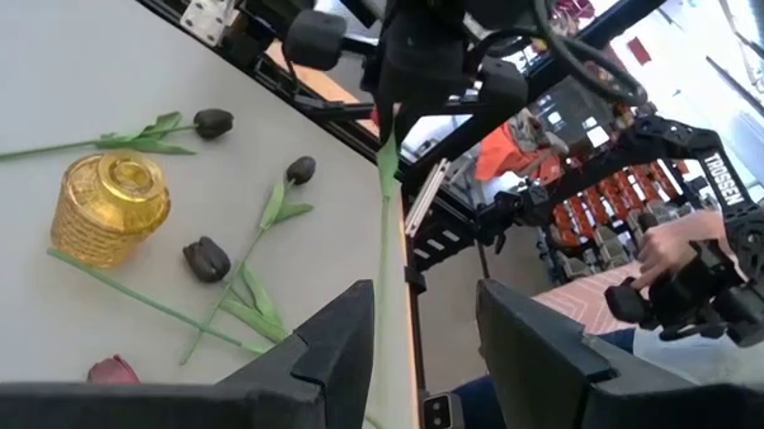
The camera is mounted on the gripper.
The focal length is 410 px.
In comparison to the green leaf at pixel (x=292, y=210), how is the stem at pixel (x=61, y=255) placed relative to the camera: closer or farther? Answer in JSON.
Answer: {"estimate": "closer"}
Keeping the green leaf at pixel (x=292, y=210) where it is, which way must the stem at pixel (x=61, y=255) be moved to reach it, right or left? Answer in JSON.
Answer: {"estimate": "right"}
